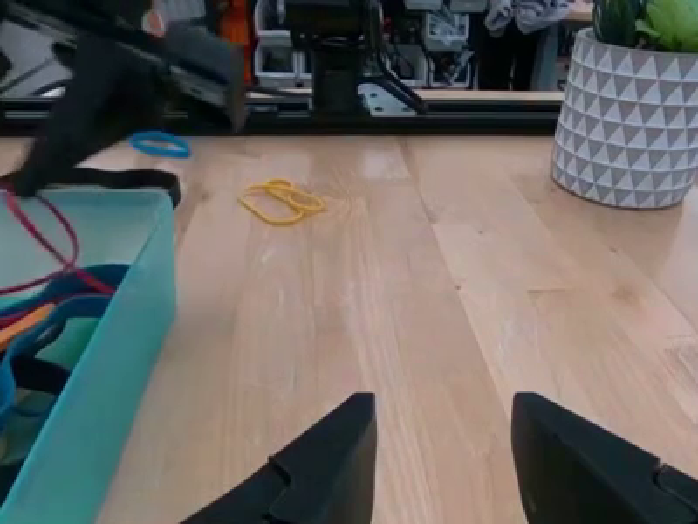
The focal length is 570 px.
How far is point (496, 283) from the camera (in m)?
0.383
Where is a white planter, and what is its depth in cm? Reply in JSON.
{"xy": [646, 95], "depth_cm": 43.2}
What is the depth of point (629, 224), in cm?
46.5
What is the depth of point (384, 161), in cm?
55.6
